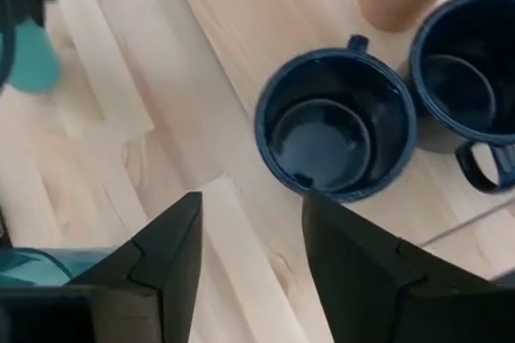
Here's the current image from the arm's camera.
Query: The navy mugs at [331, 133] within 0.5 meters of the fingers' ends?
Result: yes
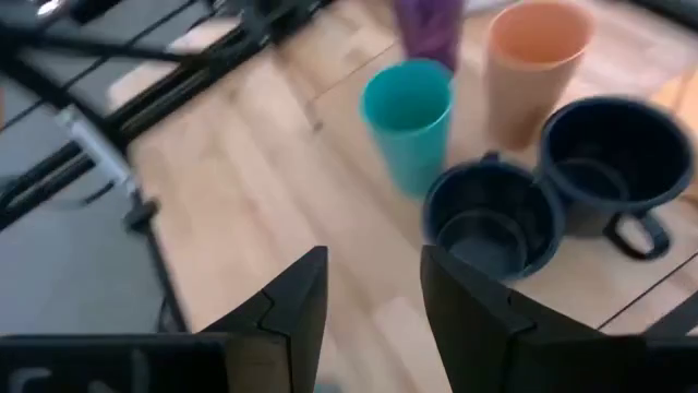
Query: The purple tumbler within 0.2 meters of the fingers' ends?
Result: no
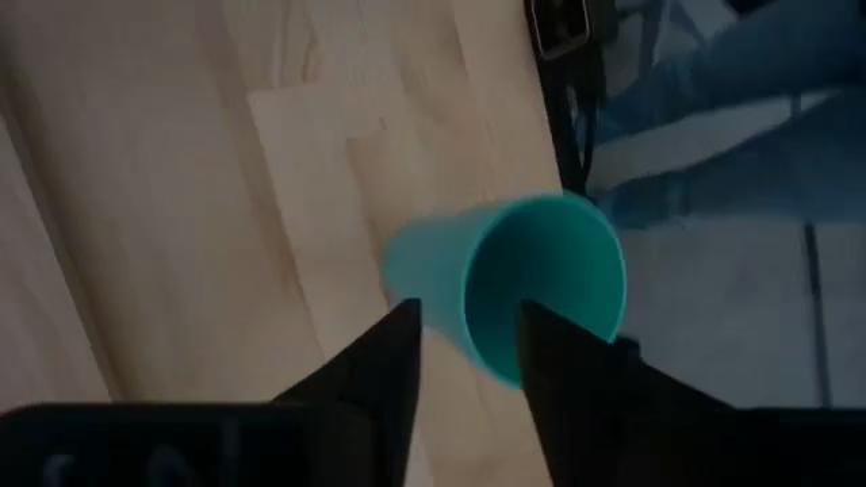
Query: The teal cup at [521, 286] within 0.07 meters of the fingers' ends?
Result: no
